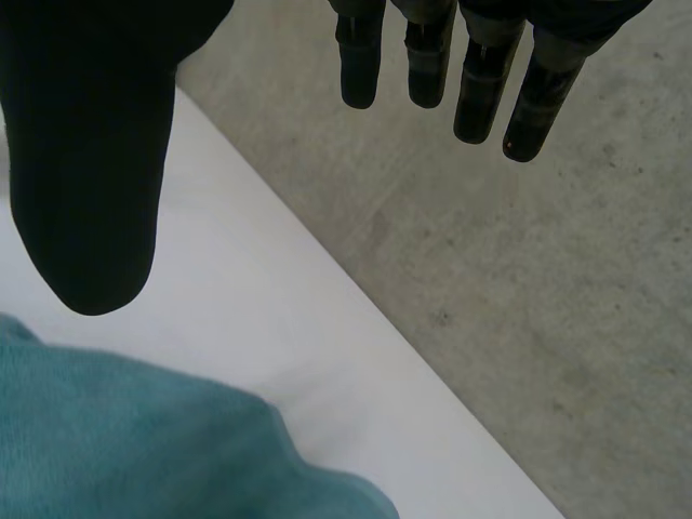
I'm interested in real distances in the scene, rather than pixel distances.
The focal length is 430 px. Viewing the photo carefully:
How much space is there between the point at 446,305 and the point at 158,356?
0.442m

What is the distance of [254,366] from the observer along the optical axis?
461mm

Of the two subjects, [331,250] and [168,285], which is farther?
[331,250]

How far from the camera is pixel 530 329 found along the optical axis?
621mm

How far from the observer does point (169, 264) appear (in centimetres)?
49.5

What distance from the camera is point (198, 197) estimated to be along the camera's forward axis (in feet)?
2.105

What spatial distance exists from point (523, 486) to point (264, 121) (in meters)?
0.760

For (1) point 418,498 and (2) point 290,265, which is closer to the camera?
(1) point 418,498

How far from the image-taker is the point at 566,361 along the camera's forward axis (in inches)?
23.62

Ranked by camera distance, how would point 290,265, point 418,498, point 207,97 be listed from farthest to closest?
point 207,97, point 290,265, point 418,498

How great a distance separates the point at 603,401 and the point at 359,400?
34.3 centimetres

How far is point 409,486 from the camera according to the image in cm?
47.2

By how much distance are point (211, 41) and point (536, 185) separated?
28.26 inches

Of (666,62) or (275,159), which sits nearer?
(666,62)

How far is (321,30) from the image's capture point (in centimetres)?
76.2

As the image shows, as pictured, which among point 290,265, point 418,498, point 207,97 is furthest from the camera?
point 207,97

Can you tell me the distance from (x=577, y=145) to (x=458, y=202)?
0.177 m

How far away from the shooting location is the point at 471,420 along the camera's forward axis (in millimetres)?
655

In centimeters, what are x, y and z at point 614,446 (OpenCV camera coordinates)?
(37.3, 26.0, 57.7)

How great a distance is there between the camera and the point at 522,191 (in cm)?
61.4

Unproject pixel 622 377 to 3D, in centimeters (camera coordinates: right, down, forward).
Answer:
(37.6, 16.4, 56.7)

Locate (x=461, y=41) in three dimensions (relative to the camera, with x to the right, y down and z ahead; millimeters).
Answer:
(180, -324, 639)

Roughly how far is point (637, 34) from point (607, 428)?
20.49 inches
